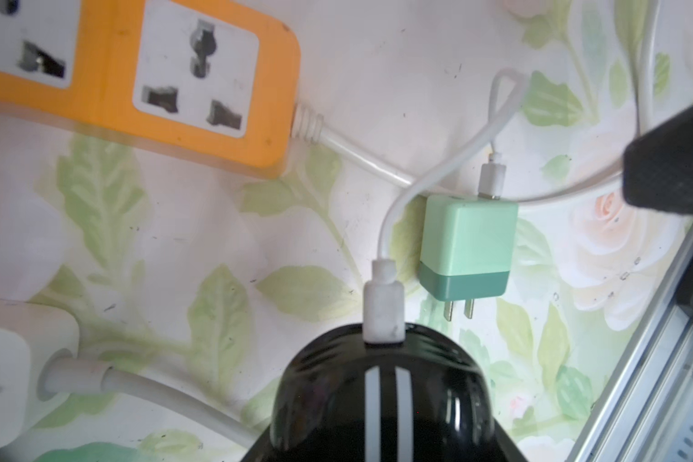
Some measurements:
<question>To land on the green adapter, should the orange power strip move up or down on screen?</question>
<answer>down</answer>
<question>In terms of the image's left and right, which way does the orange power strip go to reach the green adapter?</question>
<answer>right</answer>
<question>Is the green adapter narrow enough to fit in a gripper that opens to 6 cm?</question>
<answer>yes</answer>
